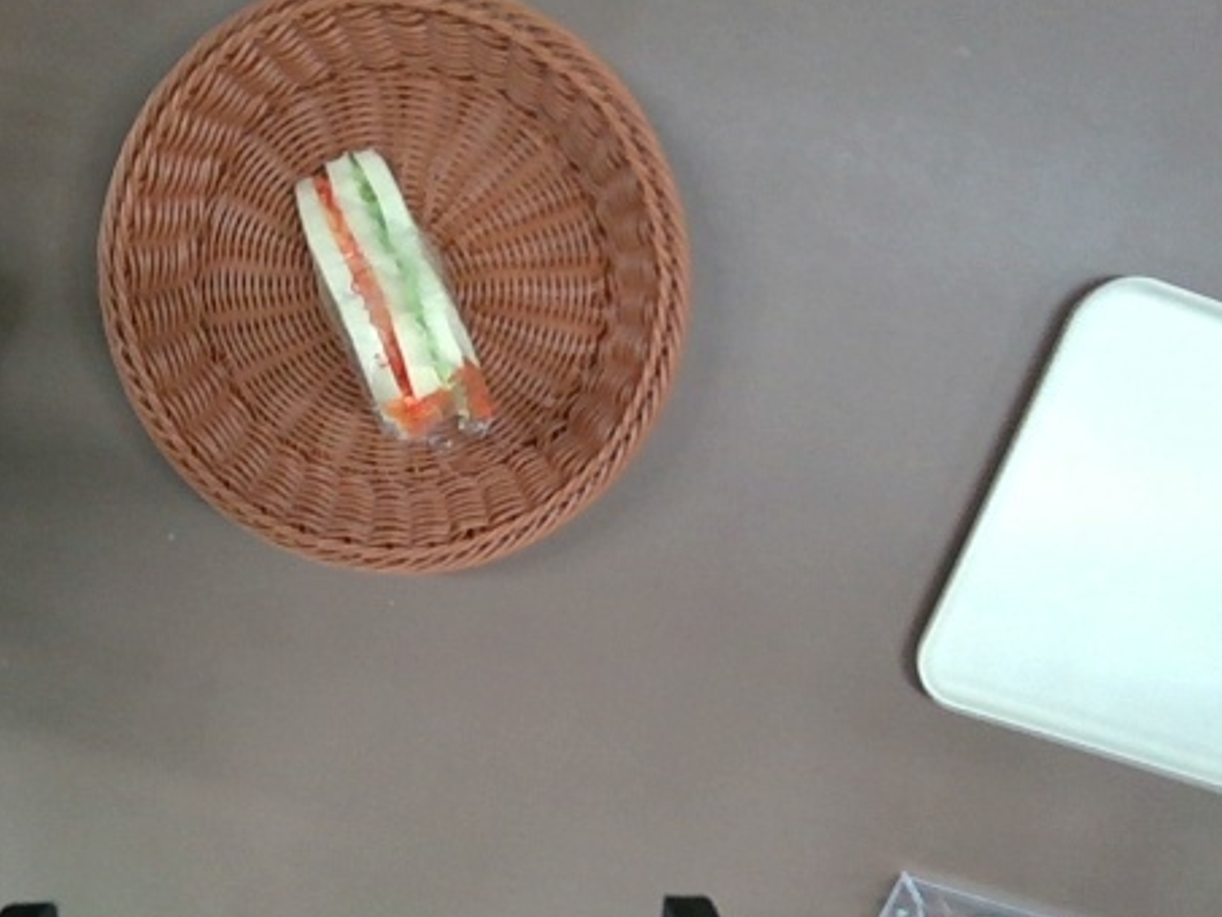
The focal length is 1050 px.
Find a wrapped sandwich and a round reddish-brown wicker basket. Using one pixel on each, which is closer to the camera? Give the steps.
Wrapped sandwich: at (389, 295), depth: about 48.3 cm
Round reddish-brown wicker basket: at (570, 413), depth: about 57.1 cm
Compare the depths: 48.3 < 57.1
Answer: wrapped sandwich
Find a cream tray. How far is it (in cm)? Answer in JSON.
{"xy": [1177, 567], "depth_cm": 61.1}
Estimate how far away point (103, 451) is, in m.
0.602
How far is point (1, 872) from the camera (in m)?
0.682
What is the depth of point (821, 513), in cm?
60.7
